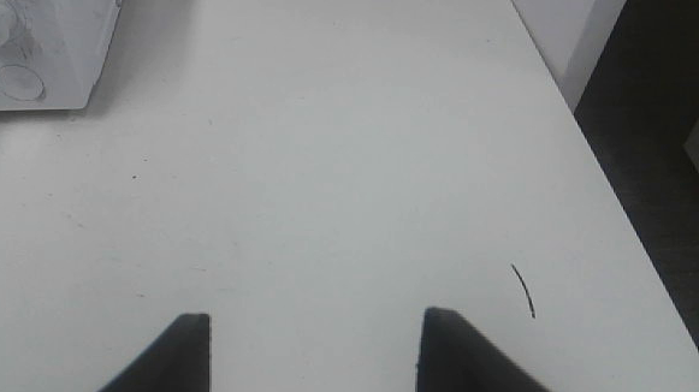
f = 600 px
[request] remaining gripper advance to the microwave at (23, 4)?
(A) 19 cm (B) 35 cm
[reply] B
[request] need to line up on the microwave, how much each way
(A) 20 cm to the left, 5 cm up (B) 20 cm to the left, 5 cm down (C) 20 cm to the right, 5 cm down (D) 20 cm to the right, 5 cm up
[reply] A
